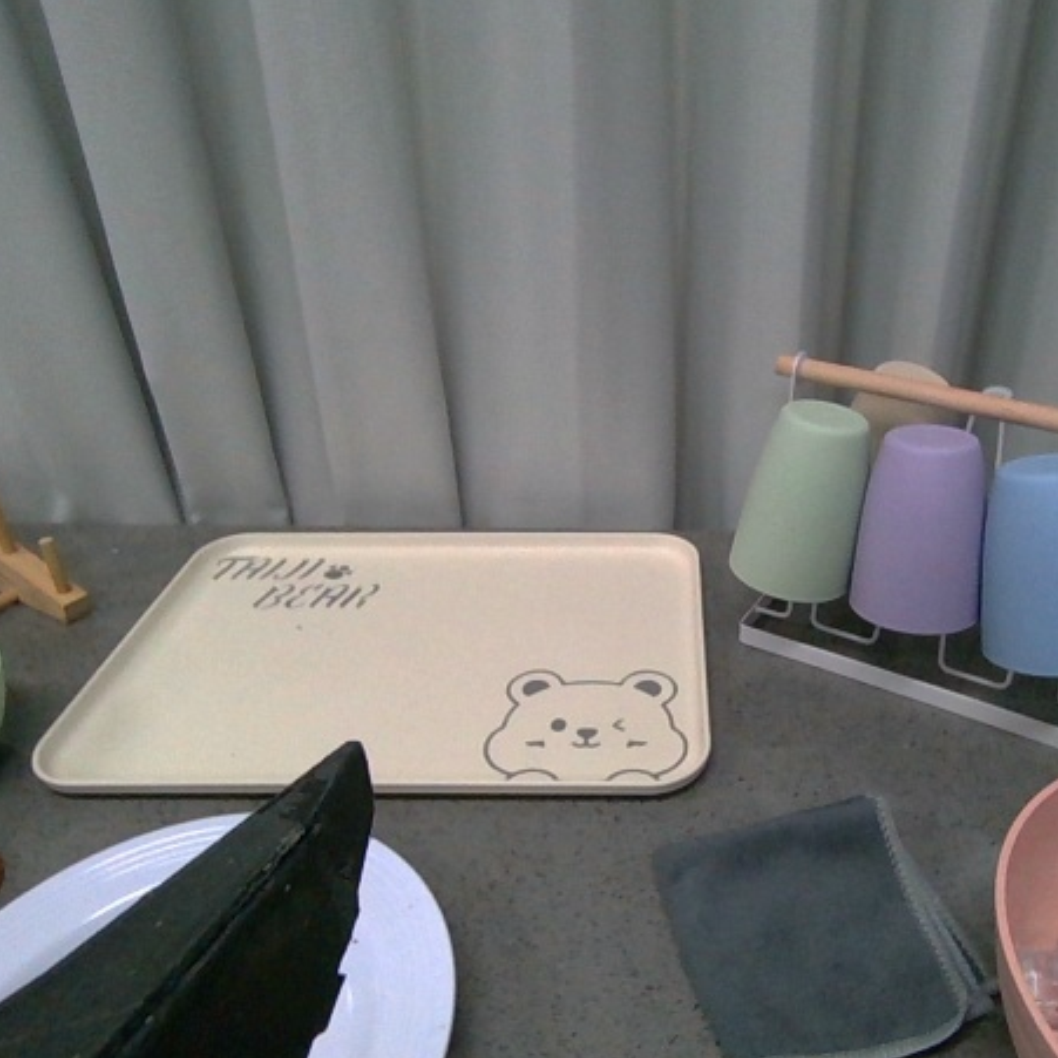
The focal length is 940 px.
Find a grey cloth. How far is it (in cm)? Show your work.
Pixel: (815, 930)
Endpoints: (688, 975), (945, 910)
Span in the image = √((945 - 688)² + (975 - 910)²) = 265 px
Physical span ≈ 12.2 cm
Depth = focal length × physical span / span in the image = 940 × 12.2 / 265 = 43.3 cm
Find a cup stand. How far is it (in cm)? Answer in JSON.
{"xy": [904, 660], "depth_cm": 60.3}
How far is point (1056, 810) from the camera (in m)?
0.38
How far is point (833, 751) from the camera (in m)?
0.54
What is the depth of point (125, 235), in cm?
63.5
